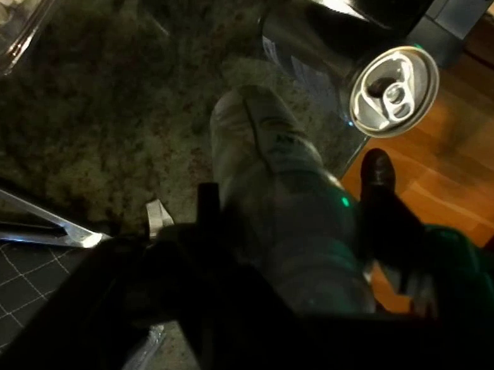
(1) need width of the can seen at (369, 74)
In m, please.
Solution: 0.058 m
